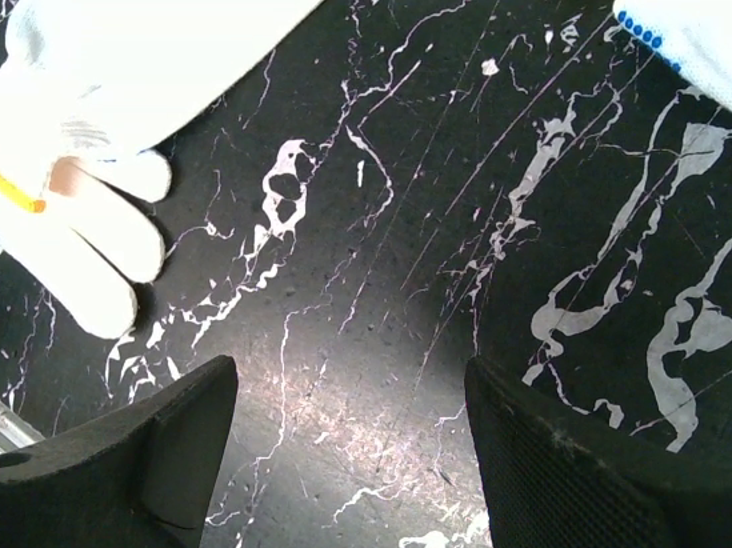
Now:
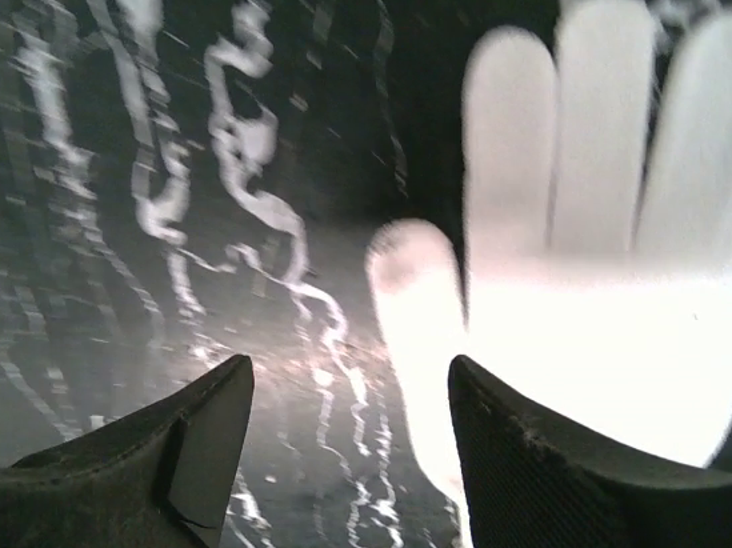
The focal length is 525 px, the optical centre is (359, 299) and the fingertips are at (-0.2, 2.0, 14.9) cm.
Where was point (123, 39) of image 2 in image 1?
[661, 173]
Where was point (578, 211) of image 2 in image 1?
out of view
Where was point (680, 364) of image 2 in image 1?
out of view
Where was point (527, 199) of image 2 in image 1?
out of view
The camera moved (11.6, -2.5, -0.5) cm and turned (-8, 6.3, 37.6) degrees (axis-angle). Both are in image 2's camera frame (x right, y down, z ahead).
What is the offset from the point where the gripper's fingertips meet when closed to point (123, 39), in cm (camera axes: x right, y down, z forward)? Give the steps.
Same point in image 1: (661, 173)
Lens distortion: small
Without the rotation = (661, 173) rotated by (8, -6.3, -37.6) degrees = (446, -42)
Shift in x = 446 - 123 = 323 px
Pixels from centre = 446 - 359 = 87 px
Depth = (focal length · move right - pixels from centre · move ahead) / shift = (525 · 11.6 - 87 · (-0.5)) / 323 = (6090 - (-43.5)) / 323 = 6133.5 / 323 = 19.0 cm
Right of the camera ≈ -8.7 cm
Down from the camera ≈ -9.5 cm
Offset = (right, down, depth) - fingertips = (-8.7, -9.5, 19.0) - (-0.2, 2.0, 14.9) = (-8.5, -11.5, 4.1) cm
Between the fingers? no
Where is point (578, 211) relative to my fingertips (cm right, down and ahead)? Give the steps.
Same point in image 1: out of view, so can't triangulate
Estimated depth ≈ 17.6 cm
Right of the camera = (x - centre x) · depth / focal length = (578 - 359) · 17.6 / 525 = 7.3 cm
Down from the camera = (y - centre y) · depth / focal length = (211 - 299) · 17.6 / 525 = -3.0 cm
Offset = (right, down, depth) - fingertips = (7.3, -3.0, 17.6) - (-0.2, 2.0, 14.9) = (7.5, -5.0, 2.7) cm
Between the fingers? no
